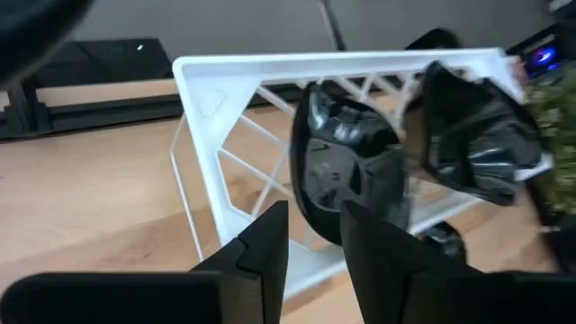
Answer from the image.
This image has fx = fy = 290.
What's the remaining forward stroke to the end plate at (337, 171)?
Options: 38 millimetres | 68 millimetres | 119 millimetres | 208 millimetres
68 millimetres
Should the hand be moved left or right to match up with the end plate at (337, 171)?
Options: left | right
right
